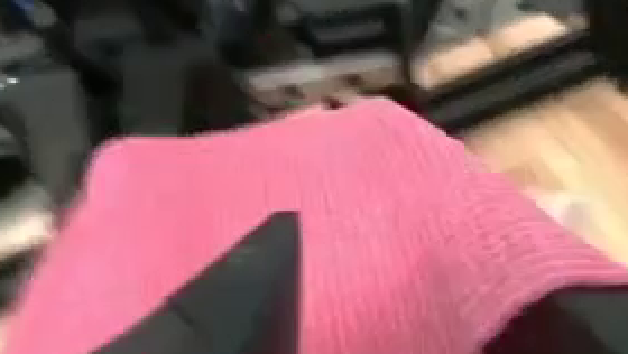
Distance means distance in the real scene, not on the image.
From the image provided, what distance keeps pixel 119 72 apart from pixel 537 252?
164 millimetres

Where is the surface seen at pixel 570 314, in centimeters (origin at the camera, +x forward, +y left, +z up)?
(7.3, -2.6, -1.4)

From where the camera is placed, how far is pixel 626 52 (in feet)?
1.836

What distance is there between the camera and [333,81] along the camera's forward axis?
22.5 cm

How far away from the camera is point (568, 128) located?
1.775 ft

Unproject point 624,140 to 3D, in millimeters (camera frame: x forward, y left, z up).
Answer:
(500, -216, 26)

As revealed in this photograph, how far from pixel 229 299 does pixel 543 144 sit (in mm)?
496

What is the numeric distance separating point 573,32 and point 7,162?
1.707 feet

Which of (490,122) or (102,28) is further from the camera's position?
(490,122)

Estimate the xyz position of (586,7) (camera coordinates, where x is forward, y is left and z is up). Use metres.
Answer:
(0.555, -0.213, 0.133)

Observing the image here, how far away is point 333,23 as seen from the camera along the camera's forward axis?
0.215m

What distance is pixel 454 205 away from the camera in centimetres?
10.1

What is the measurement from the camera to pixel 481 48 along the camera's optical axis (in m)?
0.715

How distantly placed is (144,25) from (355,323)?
0.151 meters

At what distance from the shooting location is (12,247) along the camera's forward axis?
0.734 m

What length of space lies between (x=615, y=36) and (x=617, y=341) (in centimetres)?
54.6

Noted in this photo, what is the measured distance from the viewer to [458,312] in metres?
0.092

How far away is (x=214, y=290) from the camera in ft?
0.253
